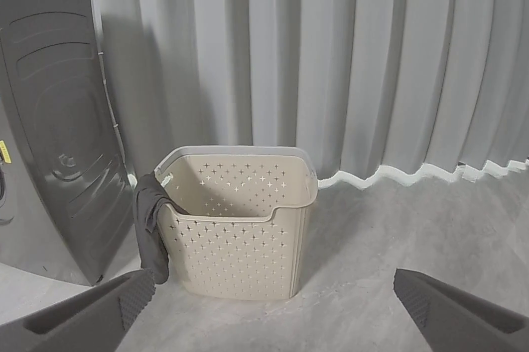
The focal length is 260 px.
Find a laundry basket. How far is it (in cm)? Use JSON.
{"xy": [237, 249], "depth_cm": 54.9}
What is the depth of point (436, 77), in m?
0.930
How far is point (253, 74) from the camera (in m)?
0.973
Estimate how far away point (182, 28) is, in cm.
88.2
